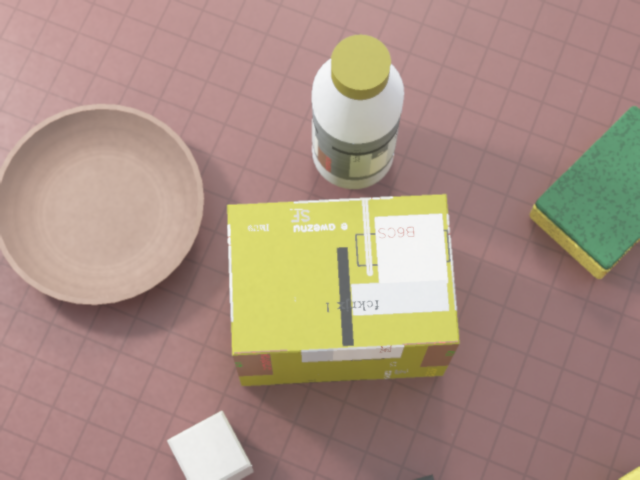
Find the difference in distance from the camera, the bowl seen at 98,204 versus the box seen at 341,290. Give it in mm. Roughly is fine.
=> 97 mm
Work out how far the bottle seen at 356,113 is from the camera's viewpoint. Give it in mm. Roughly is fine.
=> 642 mm
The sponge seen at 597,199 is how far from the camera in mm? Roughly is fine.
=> 705 mm
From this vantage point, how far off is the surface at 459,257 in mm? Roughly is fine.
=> 721 mm
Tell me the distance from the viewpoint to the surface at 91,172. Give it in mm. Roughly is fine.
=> 731 mm
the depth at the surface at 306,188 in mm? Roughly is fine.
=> 733 mm
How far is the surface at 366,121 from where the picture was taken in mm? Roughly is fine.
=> 646 mm
